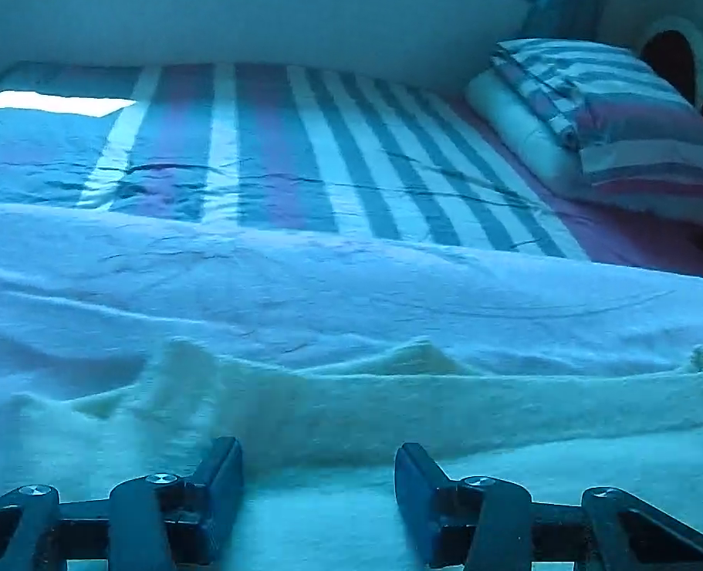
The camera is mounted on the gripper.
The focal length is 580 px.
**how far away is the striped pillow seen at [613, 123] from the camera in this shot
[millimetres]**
It's roughly 1133 millimetres from the lens.

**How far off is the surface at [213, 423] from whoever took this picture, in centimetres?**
Roughly 15.4 centimetres from the viewpoint.

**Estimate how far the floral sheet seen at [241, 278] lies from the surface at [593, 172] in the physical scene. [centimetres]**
My estimate is 110.9 centimetres.

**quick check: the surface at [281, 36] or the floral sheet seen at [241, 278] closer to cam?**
That's the floral sheet seen at [241, 278].

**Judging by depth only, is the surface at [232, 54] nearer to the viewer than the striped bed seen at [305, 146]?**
No.

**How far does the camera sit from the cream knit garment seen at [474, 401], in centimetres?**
The depth is 18.8 centimetres.

